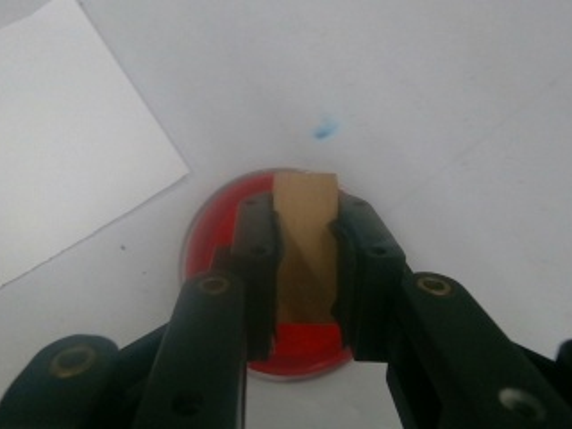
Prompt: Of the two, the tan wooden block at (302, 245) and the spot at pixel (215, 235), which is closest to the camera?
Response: the tan wooden block at (302, 245)

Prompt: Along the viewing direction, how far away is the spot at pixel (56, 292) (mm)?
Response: about 142 mm

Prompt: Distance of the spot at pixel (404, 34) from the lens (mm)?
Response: about 199 mm

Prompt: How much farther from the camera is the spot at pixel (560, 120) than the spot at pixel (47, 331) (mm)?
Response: about 63 mm

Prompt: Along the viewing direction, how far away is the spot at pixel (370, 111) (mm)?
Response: about 184 mm

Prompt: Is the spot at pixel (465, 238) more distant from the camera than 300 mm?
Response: no

